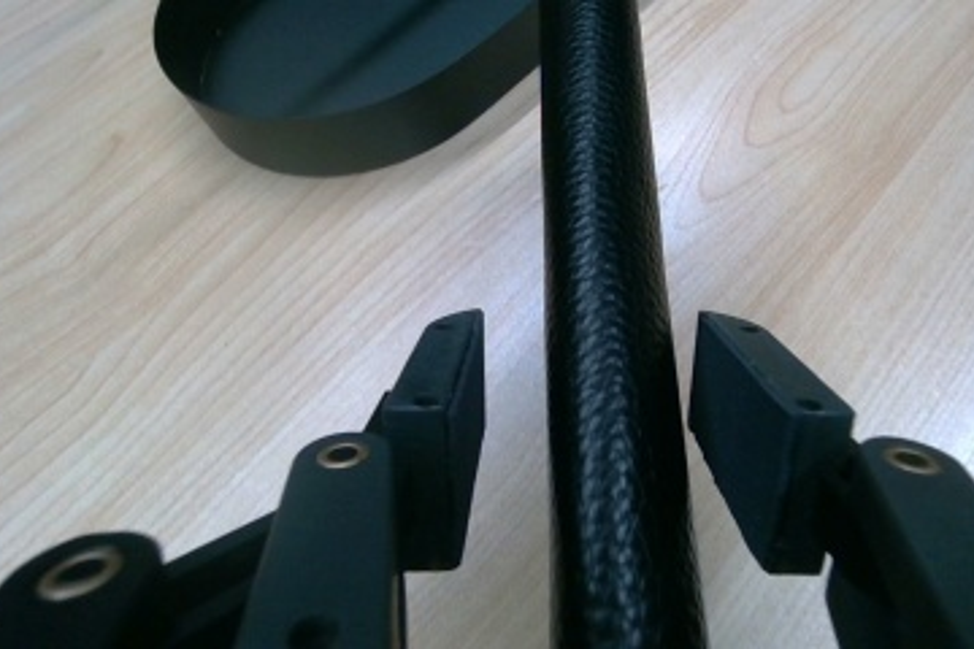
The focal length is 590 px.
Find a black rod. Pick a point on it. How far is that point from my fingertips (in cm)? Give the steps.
Where the fingertips would meet: at (583, 363), depth: about 11.4 cm
Black rod: at (626, 585), depth: about 7.6 cm
Forward = object depth - fingertip depth = 7.6 - 11.4 = -3.8 cm
Right of the fingertips: about 0.2 cm
Down from the fingertips: about 2.6 cm
Distance = sqrt(forward^2 + right^2 + down^2) = sqrt((-3.8)^2 + 0.2^2 + 2.6^2) = 4.6 cm
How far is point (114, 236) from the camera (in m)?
0.23
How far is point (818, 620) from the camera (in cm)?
14.8
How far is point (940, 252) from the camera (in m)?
0.19
